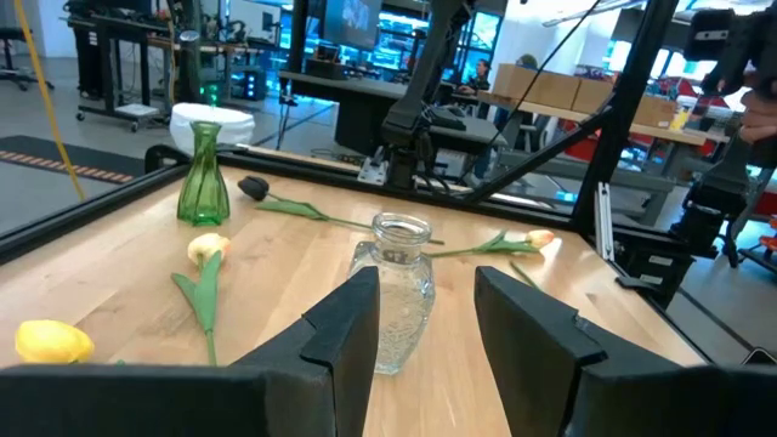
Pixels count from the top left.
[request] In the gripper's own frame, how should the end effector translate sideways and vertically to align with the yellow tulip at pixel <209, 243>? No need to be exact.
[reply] Left 20cm / down 11cm
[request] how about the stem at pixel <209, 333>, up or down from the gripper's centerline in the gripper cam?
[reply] Down
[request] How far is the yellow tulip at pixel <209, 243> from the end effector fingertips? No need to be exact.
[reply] 37cm
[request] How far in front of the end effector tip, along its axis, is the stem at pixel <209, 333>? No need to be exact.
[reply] 18cm
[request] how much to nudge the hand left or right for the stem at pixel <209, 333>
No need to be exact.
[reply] Left 16cm
